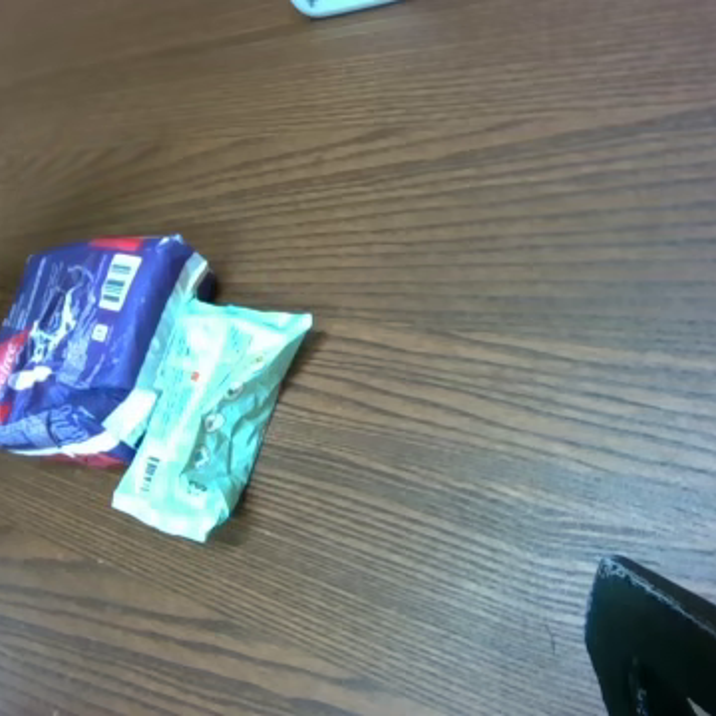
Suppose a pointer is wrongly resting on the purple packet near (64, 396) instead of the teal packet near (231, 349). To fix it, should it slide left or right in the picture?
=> right
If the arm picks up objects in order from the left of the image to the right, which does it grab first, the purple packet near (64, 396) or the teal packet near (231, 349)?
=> the purple packet
